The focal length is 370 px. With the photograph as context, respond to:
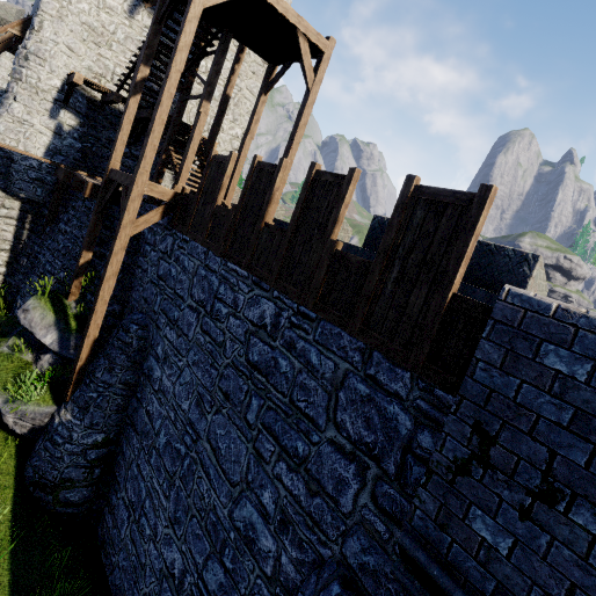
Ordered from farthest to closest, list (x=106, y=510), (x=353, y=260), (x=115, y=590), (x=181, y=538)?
(x=106, y=510) > (x=115, y=590) > (x=181, y=538) > (x=353, y=260)

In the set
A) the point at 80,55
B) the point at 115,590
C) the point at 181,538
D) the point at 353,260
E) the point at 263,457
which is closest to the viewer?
the point at 353,260

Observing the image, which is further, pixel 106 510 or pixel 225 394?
pixel 106 510

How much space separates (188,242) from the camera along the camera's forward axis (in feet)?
30.4

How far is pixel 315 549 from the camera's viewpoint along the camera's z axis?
194 inches

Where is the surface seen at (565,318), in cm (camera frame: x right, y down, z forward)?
(212, 16, 282)

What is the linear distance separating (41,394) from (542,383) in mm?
12002

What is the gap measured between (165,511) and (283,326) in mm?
4892

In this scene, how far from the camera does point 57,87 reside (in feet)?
49.5

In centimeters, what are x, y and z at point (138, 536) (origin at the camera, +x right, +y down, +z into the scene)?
(-342, 514, 859)

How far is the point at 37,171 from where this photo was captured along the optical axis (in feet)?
50.7

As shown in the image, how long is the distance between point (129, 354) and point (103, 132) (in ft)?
39.2

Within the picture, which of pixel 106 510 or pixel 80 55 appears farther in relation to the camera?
pixel 80 55

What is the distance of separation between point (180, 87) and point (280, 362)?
12.4 metres

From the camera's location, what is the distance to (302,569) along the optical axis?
5055mm

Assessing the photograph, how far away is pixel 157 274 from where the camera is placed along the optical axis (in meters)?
10.4

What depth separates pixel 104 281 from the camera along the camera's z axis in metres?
9.61

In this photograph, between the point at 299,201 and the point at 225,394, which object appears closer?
the point at 299,201

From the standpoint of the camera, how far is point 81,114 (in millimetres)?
16120

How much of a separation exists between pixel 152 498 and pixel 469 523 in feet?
24.1

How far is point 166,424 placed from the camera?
27.9ft

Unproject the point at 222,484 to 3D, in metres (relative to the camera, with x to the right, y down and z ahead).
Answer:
(-1.28, 3.18, 6.65)

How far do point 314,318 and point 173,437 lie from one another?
467cm
